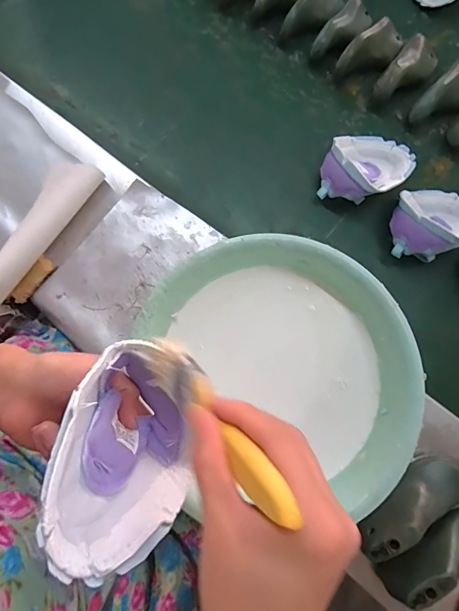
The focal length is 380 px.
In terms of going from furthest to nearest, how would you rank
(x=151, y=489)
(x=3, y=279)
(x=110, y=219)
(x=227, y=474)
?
(x=110, y=219)
(x=3, y=279)
(x=151, y=489)
(x=227, y=474)

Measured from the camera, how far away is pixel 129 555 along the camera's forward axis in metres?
0.237

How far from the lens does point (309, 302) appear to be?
0.477m

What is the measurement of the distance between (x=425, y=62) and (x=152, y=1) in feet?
1.621

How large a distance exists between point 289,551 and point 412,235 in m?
0.457

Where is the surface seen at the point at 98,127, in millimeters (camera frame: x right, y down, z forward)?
(-218, -297, 609)

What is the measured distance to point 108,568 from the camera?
0.223 meters

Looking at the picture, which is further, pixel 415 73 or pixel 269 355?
pixel 415 73

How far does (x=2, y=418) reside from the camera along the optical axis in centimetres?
28.2

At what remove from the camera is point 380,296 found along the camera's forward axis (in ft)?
1.385

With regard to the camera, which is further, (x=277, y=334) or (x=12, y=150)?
(x=12, y=150)

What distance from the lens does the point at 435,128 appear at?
0.598 meters

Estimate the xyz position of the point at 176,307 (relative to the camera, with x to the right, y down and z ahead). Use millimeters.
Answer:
(-64, 1, 460)

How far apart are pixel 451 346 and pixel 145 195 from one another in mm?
499

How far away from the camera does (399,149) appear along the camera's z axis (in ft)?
1.895

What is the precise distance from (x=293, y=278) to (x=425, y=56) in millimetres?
448

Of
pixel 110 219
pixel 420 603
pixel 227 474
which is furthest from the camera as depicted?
pixel 110 219

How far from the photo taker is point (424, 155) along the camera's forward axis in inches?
23.66

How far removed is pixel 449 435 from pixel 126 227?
1.739 ft

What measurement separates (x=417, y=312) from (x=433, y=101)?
32.3cm

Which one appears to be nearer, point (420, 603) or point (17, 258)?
point (420, 603)

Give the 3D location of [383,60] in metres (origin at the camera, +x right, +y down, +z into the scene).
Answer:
(0.248, -0.397, 0.588)

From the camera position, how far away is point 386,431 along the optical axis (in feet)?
1.403
